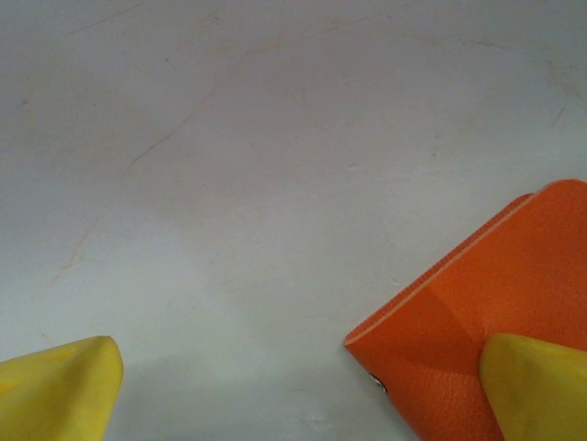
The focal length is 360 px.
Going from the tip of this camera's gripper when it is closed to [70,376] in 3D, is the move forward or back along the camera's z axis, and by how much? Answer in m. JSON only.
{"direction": "back", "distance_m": 0.018}

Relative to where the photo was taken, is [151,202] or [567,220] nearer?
[567,220]

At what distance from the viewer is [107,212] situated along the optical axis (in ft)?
0.387

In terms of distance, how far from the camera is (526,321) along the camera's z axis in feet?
0.296

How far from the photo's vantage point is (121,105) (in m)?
0.117

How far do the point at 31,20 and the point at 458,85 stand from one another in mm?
141

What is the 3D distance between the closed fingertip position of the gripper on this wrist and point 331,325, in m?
0.019

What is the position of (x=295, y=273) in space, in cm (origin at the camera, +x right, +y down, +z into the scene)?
(0.1, 1.6, 11.0)

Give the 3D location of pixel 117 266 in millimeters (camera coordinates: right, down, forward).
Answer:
(-58, 15, 118)

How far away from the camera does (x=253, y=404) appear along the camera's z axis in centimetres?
11.2

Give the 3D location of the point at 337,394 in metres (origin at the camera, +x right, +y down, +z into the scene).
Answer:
(0.013, 0.053, 0.109)

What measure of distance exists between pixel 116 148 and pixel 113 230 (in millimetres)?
27

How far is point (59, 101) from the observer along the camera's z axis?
120 millimetres

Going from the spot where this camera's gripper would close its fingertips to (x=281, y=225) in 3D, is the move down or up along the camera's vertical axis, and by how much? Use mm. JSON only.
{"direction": "up", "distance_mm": 33}

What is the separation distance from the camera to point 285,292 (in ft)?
0.363

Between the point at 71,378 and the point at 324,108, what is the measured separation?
0.308 feet

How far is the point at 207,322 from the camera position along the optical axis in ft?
0.373

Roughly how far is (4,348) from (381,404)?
127 mm

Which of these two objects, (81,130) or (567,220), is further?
(81,130)

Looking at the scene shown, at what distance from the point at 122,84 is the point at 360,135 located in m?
0.079

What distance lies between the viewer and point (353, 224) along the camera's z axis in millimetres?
108

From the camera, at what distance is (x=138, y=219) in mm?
117

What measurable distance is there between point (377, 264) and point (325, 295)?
0.72 inches

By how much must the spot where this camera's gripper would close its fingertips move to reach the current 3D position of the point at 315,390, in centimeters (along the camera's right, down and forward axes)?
(0.5, 1.7, 1.6)

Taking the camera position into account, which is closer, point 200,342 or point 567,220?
point 567,220
